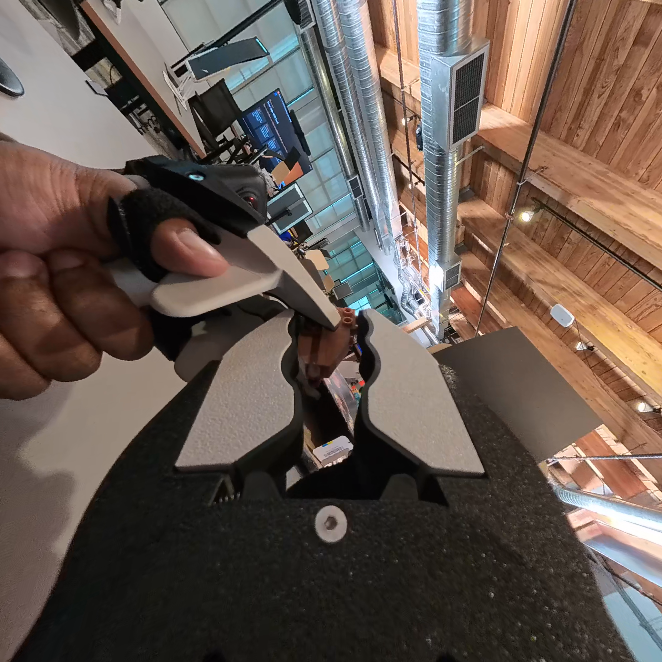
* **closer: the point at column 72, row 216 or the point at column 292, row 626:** the point at column 292, row 626
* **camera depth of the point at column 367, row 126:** 4.69 m
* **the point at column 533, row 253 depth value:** 3.50 m
